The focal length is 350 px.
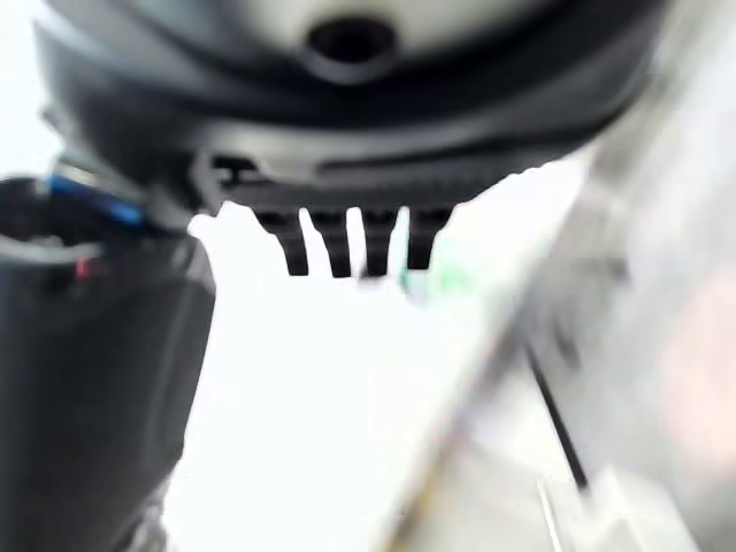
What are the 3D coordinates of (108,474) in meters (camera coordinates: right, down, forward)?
(-0.051, 0.037, 0.069)

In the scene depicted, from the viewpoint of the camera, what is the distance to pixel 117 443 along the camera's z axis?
0.068 metres

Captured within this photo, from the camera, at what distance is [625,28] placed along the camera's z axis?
0.042m

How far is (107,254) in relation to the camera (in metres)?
0.058

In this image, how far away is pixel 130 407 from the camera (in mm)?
67

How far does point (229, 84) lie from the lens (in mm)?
46

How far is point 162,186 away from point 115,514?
6.9 centimetres

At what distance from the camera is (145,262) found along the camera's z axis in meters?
0.063

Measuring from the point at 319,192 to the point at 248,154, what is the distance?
17 mm

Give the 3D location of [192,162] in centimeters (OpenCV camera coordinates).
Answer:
(-3.1, -2.2, 6.2)

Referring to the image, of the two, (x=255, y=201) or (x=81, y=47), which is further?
(x=255, y=201)

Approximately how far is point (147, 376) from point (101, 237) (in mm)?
28

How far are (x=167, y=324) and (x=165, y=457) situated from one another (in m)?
0.033

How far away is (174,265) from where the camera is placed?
67mm

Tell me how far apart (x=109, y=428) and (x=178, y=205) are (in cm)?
4.4

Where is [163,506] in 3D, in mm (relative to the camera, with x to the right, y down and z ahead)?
(-54, 58, 93)

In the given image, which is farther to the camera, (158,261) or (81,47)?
(158,261)

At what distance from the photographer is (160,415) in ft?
0.243

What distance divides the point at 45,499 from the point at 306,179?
75mm

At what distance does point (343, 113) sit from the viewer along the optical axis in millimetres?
49
